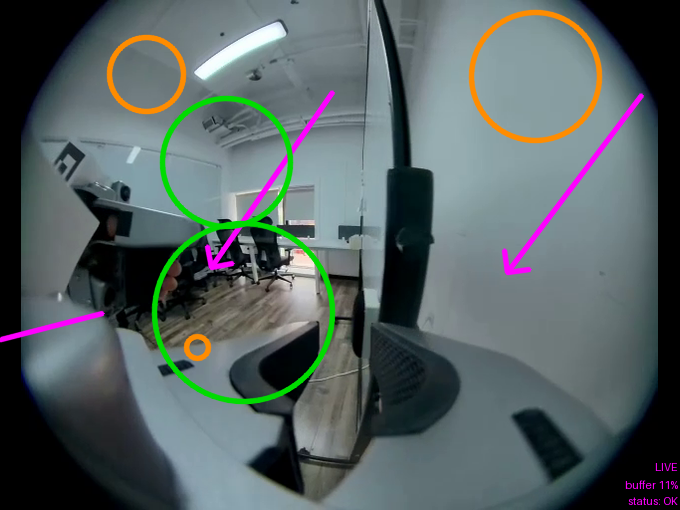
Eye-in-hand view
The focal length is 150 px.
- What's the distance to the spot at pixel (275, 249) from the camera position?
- 213 cm
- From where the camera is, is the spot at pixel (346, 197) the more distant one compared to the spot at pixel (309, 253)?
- No
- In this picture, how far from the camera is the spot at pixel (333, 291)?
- 231 cm
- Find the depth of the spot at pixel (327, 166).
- 238 cm
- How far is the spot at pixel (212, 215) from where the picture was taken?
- 244 cm
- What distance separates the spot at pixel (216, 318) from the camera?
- 144 cm
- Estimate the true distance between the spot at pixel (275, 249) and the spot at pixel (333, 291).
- 111 cm
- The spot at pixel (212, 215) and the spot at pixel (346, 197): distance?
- 275 cm
